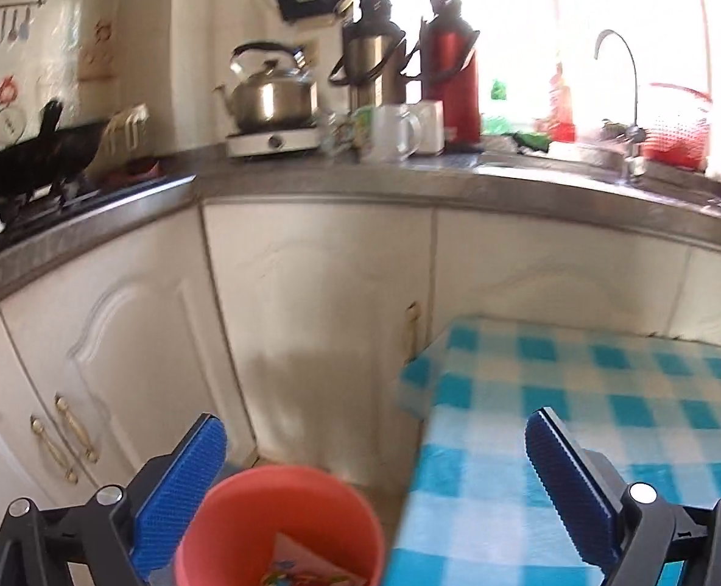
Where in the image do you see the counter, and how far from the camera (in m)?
[442, 181], 0.468 m

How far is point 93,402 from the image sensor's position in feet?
1.442

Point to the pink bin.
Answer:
[284, 552]

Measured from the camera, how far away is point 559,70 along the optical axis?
0.801 meters

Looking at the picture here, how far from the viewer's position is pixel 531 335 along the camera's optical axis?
491mm

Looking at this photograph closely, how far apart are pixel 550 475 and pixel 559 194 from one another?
430 mm

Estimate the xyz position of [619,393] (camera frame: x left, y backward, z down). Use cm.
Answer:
(-31.1, -36.0, 11.8)

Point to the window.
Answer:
(533, 22)

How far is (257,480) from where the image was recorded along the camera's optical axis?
0.381 meters

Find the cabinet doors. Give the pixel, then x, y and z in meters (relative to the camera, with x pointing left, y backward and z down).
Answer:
(314,339), at (0.084, -0.677, 0.085)

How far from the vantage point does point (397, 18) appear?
751mm

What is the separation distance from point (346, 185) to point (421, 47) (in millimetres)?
479

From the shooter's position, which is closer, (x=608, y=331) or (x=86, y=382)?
(x=86, y=382)

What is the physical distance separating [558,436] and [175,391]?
2.242 feet

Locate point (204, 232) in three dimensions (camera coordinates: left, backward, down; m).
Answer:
(0.295, -0.658, -0.115)

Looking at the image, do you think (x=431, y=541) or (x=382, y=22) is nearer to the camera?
(x=431, y=541)

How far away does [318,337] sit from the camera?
67.1 centimetres

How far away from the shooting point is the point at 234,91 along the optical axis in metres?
0.738

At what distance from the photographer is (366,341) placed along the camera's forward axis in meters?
0.641

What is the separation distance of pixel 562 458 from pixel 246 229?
61.7cm

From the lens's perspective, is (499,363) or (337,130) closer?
(499,363)
